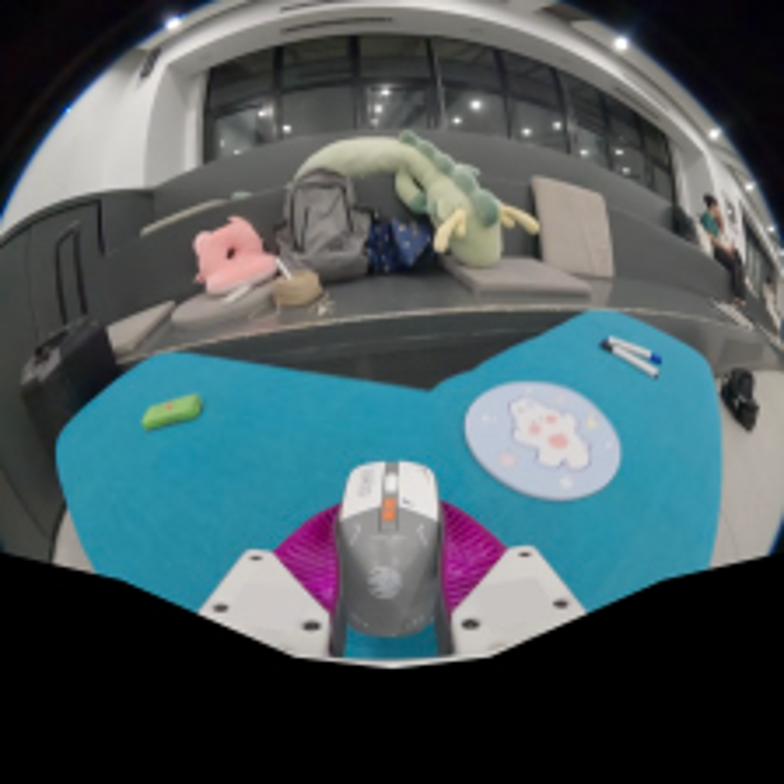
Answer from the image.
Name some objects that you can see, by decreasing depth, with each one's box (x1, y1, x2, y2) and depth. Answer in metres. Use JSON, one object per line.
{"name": "gray seat cushion", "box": [532, 178, 616, 276], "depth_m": 1.098}
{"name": "dark blue bag", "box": [368, 217, 434, 273], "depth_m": 1.011}
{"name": "pink plush toy", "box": [192, 217, 276, 294], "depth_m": 0.996}
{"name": "gray backpack", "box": [276, 168, 371, 284], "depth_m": 0.938}
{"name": "gray seat cushion", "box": [444, 256, 592, 298], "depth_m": 0.917}
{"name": "green dragon plush toy", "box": [294, 130, 539, 266], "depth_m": 0.841}
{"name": "beige pouch", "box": [273, 270, 322, 308], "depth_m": 0.823}
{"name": "gray seat cushion", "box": [172, 284, 273, 329], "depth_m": 0.794}
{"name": "green eraser", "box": [144, 396, 203, 430], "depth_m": 0.384}
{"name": "round blue mouse pad", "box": [466, 382, 620, 500], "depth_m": 0.314}

